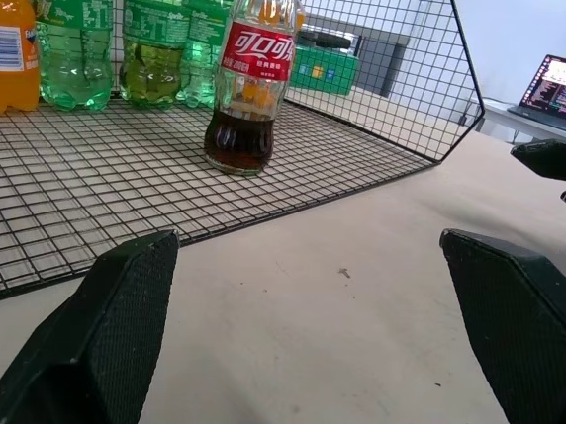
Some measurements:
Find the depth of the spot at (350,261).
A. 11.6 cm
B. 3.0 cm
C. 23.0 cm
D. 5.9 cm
C

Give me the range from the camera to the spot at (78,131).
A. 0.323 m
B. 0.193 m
A

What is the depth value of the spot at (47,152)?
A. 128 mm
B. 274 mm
B

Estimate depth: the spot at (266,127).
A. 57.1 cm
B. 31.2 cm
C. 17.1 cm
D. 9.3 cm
B

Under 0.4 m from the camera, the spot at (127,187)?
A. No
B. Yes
B

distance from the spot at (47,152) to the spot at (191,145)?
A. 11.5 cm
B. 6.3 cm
A

